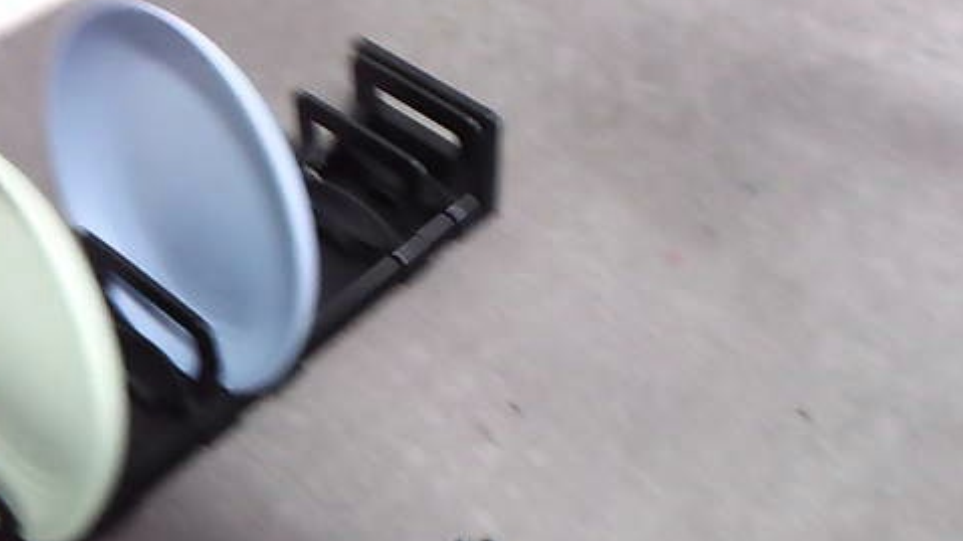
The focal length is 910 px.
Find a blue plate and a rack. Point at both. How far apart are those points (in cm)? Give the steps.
Blue plate: pixel (171, 159), depth ≈ 48.3 cm
Rack: pixel (401, 165), depth ≈ 54.2 cm
Gap across the image ≈ 11.7 cm
Depth gap = 54.2 - 48.3 = 5.9 cm
Straight-line distance = √(gap across the image² + depth gap²) = √(11.7² + 5.9²) = 13.1 cm
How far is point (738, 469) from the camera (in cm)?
49.8
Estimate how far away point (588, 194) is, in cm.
62.7
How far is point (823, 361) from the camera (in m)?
0.543
